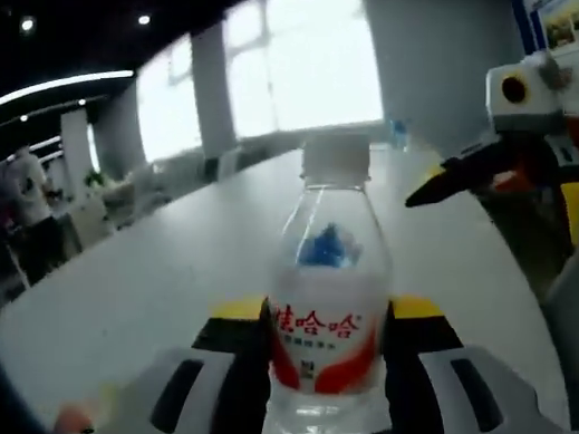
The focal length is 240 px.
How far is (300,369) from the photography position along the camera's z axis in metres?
0.084

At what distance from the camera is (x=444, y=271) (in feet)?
0.972

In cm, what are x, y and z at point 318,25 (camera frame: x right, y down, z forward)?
(21.7, -193.0, 181.0)

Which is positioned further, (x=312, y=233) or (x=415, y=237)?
(x=415, y=237)

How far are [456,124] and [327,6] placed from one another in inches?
69.81

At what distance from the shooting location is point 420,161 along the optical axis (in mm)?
963

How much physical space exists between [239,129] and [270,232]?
2510mm

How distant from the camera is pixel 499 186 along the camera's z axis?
192 mm

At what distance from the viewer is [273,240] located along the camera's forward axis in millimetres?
516

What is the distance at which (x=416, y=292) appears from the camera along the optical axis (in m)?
0.279

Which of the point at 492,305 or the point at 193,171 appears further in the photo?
the point at 193,171

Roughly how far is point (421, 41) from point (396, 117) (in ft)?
2.691

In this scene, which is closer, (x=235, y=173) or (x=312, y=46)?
(x=235, y=173)

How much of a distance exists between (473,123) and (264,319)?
2405 millimetres

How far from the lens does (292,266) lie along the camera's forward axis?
0.301 feet

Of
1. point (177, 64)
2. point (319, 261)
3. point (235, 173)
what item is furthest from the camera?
point (177, 64)

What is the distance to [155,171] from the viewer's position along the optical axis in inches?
93.67

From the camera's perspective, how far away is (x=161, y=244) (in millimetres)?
595

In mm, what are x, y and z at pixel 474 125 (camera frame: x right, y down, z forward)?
(1685, -826, 1566)

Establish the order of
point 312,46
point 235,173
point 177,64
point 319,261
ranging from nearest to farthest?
point 319,261
point 235,173
point 312,46
point 177,64

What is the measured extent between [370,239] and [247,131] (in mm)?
2858

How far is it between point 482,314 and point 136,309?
530 millimetres

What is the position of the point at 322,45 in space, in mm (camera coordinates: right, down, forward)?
(276, -1705, 1897)
